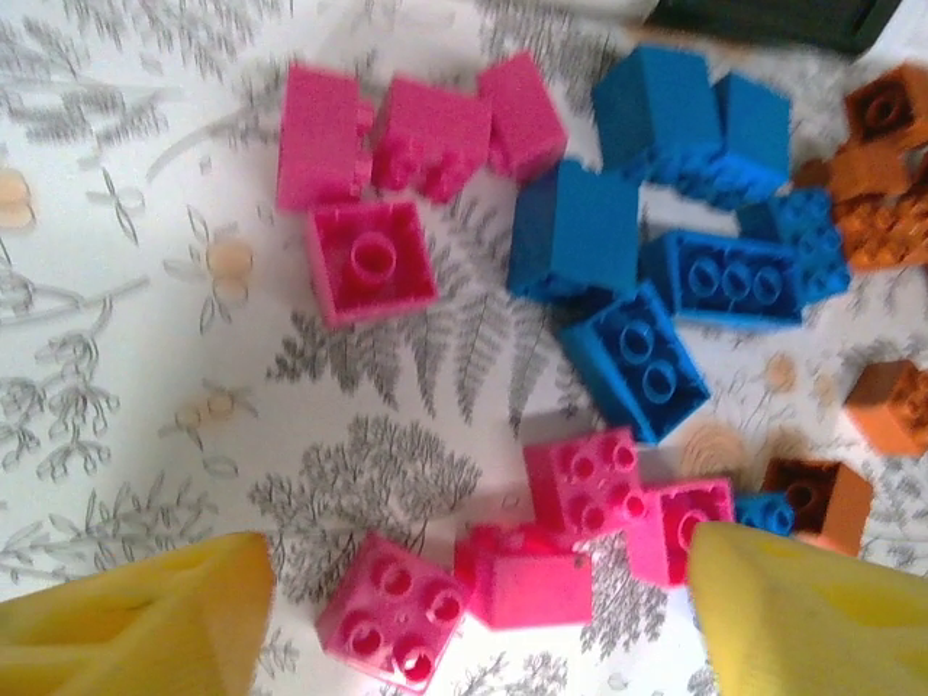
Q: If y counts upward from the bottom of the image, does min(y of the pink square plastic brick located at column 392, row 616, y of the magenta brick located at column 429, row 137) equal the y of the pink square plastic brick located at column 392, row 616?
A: yes
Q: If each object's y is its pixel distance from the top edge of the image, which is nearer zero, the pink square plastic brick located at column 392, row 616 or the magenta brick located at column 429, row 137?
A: the magenta brick
